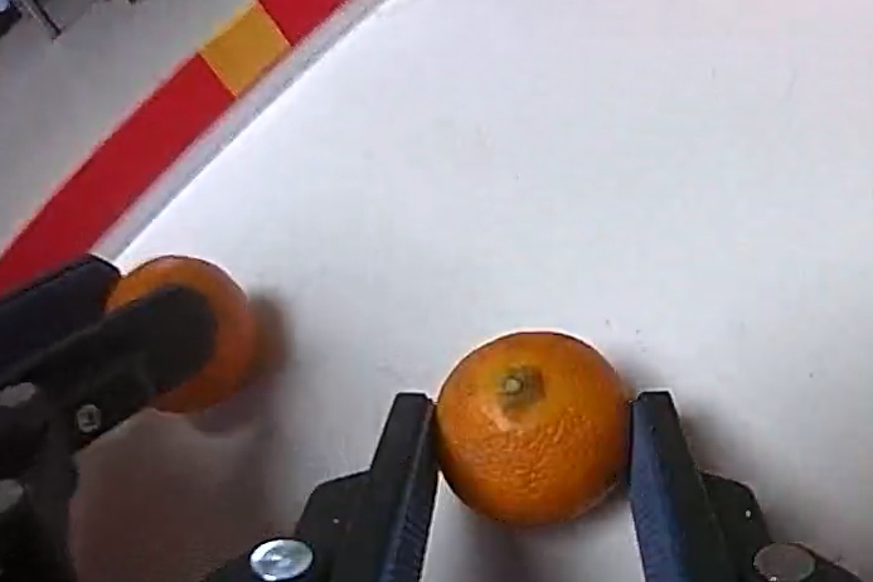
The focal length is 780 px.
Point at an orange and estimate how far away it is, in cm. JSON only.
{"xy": [532, 413], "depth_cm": 11.3}
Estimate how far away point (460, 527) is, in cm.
13.0
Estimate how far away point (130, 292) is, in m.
0.152
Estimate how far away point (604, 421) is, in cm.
11.5
